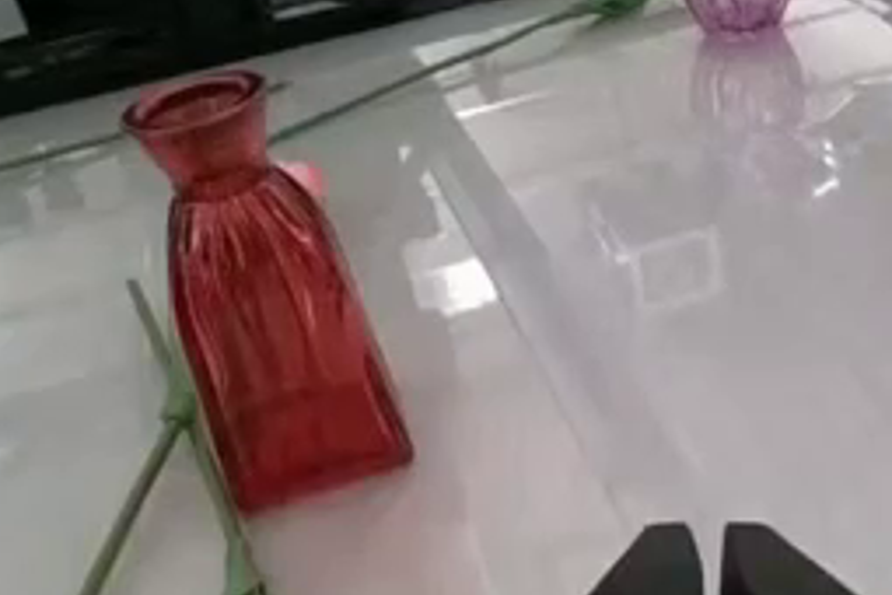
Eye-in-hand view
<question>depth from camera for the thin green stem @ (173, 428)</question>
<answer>That's 352 mm.</answer>
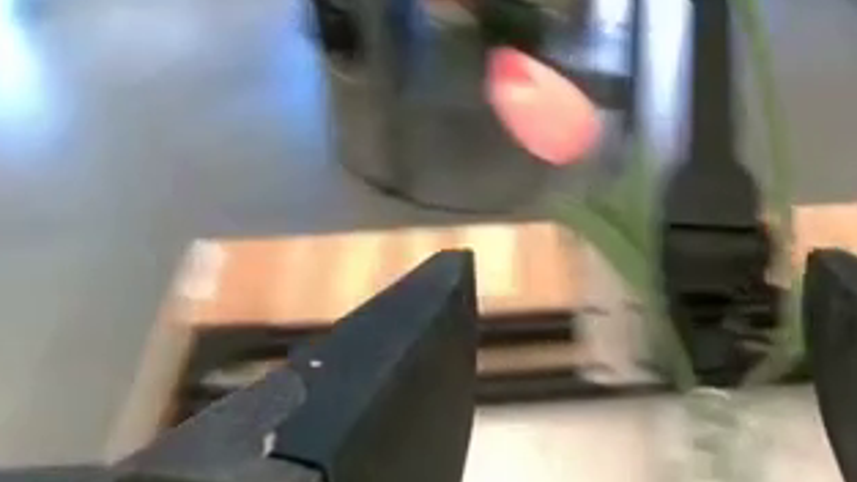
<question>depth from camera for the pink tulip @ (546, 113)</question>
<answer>That's 353 mm.</answer>
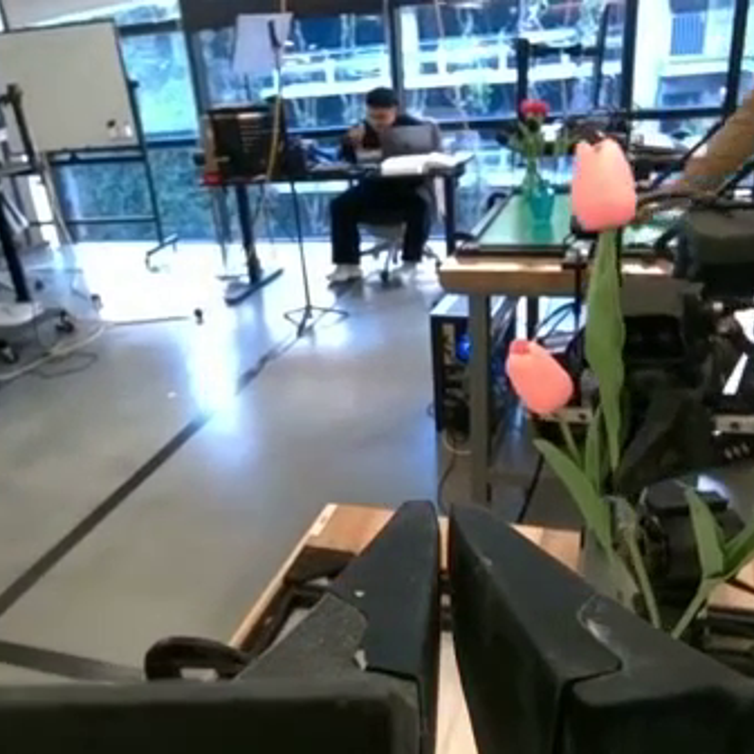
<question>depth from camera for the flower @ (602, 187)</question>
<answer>That's 376 mm.</answer>
